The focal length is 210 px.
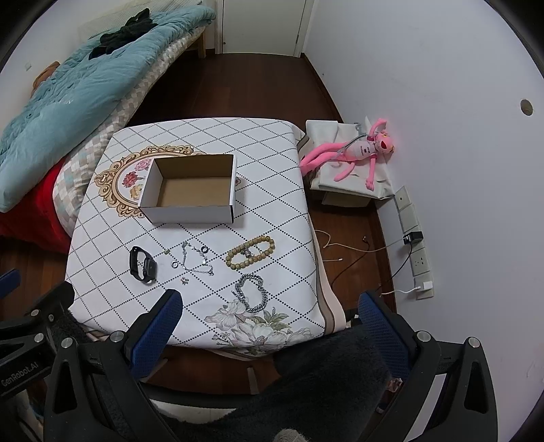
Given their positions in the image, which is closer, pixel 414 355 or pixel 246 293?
pixel 414 355

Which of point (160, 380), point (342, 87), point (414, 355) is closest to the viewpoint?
point (414, 355)

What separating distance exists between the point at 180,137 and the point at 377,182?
77.9 cm

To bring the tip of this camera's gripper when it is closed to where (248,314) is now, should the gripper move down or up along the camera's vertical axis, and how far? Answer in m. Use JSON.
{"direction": "down", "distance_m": 0.111}

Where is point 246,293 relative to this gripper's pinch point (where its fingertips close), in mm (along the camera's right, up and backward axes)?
(-43, -75, -235)

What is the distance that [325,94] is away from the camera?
134.3 cm

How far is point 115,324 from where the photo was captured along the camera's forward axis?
0.983ft

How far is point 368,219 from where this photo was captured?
38.32 inches

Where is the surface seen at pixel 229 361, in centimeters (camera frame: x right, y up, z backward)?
(-15.3, -48.9, -67.2)

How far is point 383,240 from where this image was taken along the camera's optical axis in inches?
33.79

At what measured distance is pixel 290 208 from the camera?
0.438m

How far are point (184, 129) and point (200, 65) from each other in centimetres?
167.4

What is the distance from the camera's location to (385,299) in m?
0.814

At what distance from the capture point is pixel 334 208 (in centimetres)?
97.3

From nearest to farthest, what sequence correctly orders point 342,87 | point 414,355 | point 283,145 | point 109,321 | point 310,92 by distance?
point 414,355 < point 109,321 < point 283,145 < point 342,87 < point 310,92

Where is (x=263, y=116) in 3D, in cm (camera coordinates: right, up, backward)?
(-4.4, 73.8, -120.2)

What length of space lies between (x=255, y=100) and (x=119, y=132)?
1.057 m

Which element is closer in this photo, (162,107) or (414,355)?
(414,355)

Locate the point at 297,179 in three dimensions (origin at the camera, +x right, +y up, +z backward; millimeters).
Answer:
(63, 121, -474)

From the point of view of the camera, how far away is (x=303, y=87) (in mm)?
1420

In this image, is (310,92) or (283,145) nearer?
(283,145)

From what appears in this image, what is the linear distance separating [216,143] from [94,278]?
43.8cm

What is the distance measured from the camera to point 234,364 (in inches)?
26.30

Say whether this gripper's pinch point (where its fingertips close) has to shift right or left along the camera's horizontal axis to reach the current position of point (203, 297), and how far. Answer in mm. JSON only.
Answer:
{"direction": "left", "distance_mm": 121}

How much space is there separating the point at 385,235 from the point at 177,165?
0.862 metres

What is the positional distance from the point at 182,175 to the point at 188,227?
127 mm

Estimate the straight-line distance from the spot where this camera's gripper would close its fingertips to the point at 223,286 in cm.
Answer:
25.7
